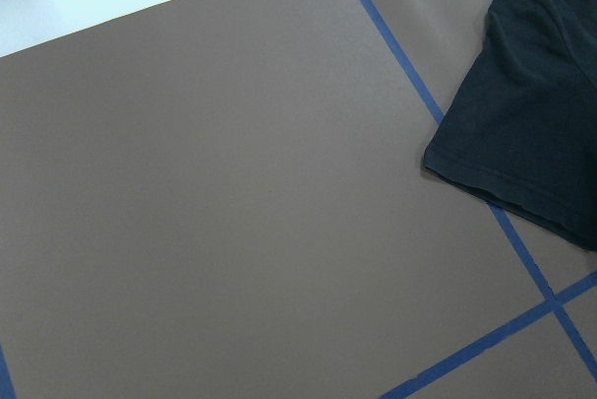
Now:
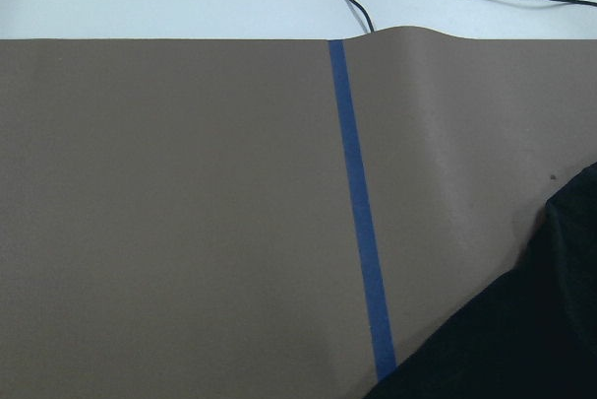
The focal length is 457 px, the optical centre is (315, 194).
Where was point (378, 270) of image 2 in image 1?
[416, 74]
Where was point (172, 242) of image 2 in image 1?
[305, 96]
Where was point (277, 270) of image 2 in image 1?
[366, 91]
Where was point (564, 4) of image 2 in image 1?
out of view
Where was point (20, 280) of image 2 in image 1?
[239, 141]
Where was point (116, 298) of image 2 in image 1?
[294, 132]
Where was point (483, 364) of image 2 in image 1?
[483, 100]
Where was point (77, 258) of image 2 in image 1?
[261, 120]
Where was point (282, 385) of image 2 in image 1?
[395, 141]
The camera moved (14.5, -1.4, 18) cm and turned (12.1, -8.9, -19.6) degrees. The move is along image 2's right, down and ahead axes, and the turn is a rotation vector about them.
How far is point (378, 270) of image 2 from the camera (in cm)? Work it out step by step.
Same point in image 1: (416, 74)
Lens distortion: small
Without the rotation = (416, 74) rotated by (-12.1, 8.9, 19.6) degrees = (509, 222)
Disparity in x = 509 - 378 = 131 px
Pixels from centre = 509 - 315 = 194 px
Depth = (focal length * move right - pixels from centre * move ahead) / disparity = (457 * 14.5 - 194 * 18) / 131 = (6626.5 - 3492) / 131 = 3134.5 / 131 = 23.9 cm
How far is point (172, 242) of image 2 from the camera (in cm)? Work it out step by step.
Same point in image 1: (305, 96)
Lens distortion: small
Without the rotation = (305, 96) rotated by (-12.1, 8.9, 19.6) degrees = (392, 206)
Disparity in x = 392 - 172 = 220 px
Pixels from centre = 392 - 315 = 77 px
Depth = (focal length * move right - pixels from centre * move ahead) / disparity = (457 * 14.5 - 77 * 18) / 220 = (6626.5 - 1386) / 220 = 5240.5 / 220 = 23.8 cm
